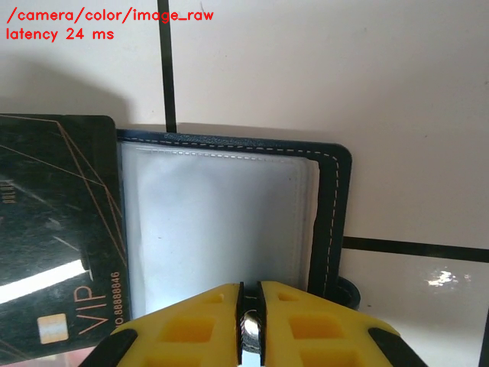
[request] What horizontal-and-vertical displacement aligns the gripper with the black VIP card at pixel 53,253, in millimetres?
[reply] 67 millimeters left; 7 millimeters up
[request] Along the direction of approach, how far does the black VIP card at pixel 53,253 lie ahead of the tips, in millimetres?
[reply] approx. 12 millimeters
